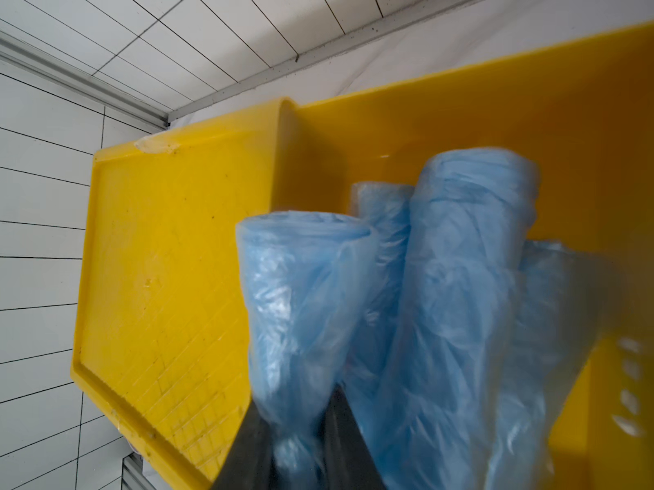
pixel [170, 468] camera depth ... 5.4 in
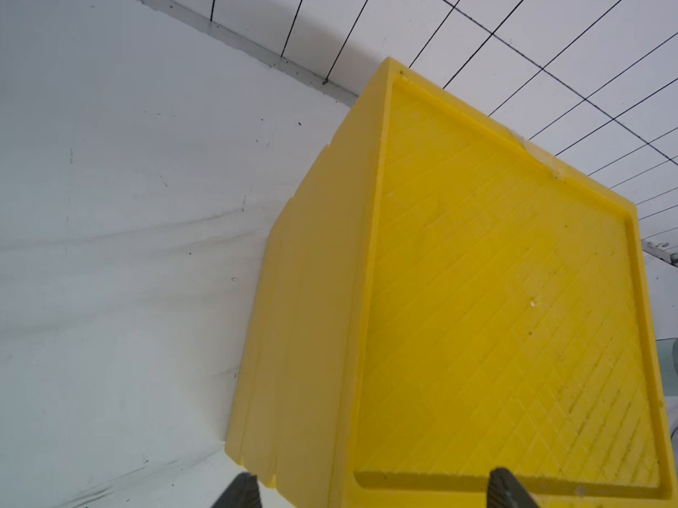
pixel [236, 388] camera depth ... 12.3 in
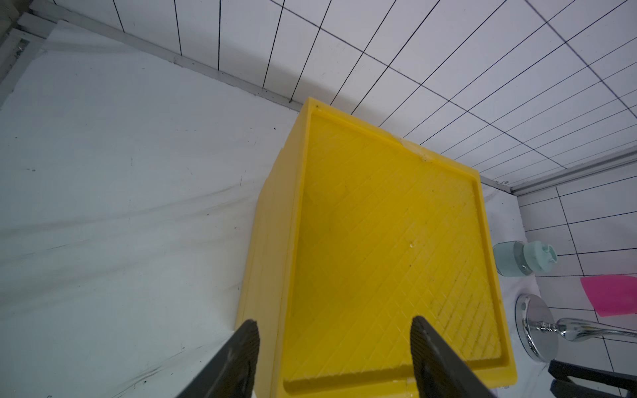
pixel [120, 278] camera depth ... 10.1 in
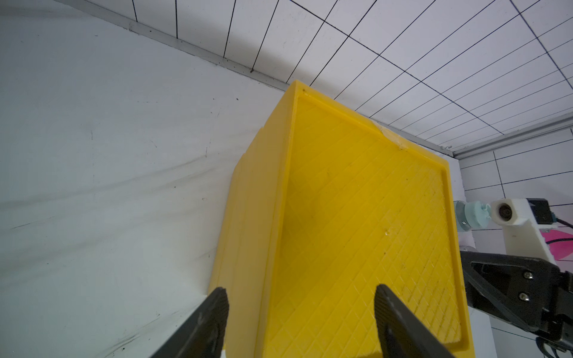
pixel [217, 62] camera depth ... 14.8 in
